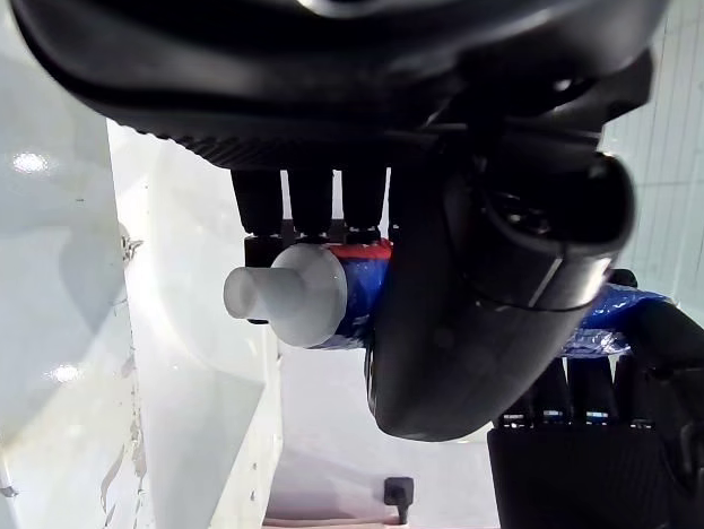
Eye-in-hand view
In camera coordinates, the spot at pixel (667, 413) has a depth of 4 inches.
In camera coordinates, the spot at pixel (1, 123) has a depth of 5 inches.
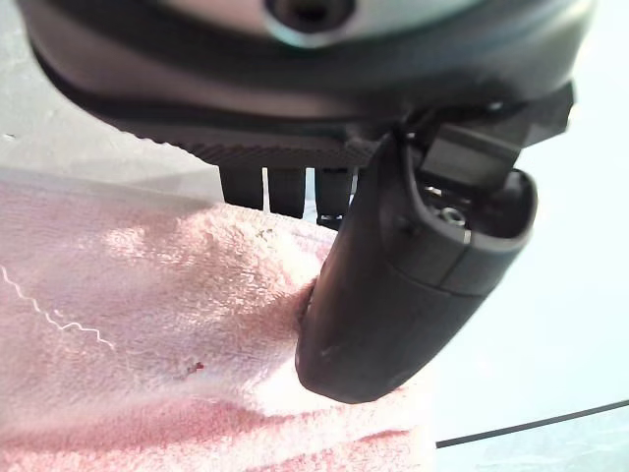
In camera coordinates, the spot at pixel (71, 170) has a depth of 7 inches.
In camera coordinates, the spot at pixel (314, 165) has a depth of 3 inches.
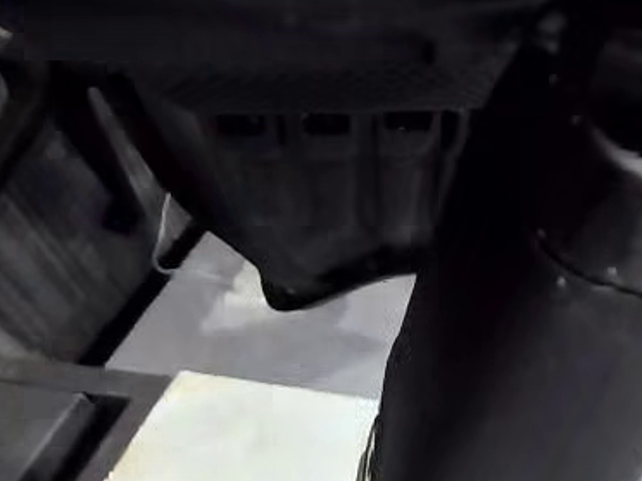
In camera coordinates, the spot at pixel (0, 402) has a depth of 11 inches.
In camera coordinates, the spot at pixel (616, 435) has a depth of 2 inches.
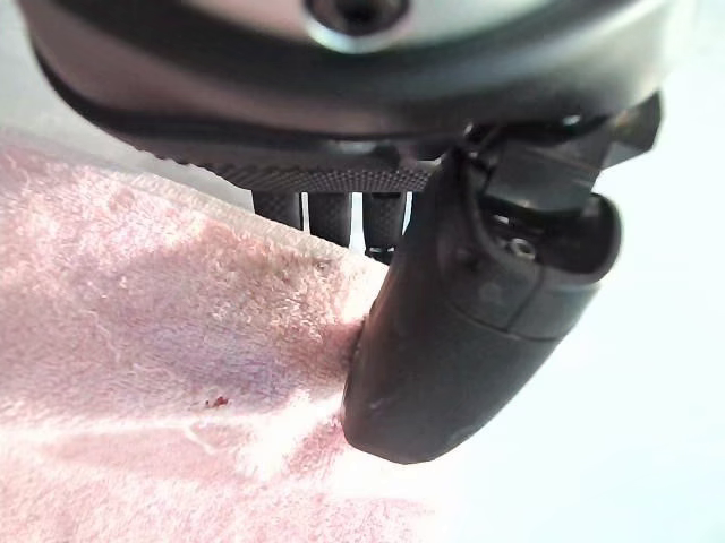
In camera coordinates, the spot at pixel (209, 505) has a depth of 5 inches.
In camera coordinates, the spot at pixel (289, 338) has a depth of 4 inches.
